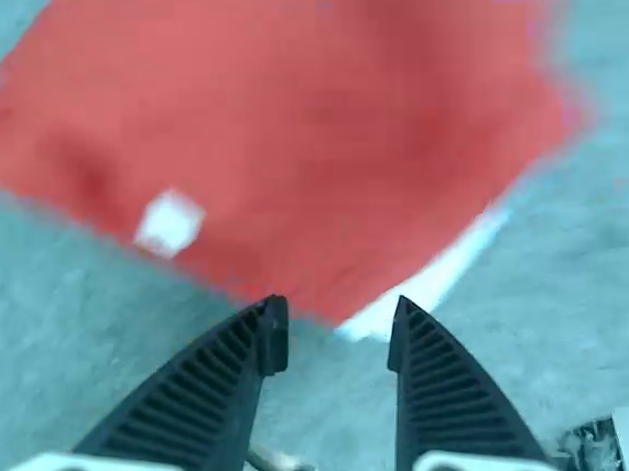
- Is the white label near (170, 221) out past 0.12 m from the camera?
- Yep
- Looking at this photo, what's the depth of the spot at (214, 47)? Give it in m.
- 0.175 m
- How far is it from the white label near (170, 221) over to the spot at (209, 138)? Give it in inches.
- 1.3 in
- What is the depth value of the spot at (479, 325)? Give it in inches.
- 10.9 in
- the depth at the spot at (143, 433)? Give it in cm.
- 8.2 cm
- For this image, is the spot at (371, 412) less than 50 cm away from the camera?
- Yep
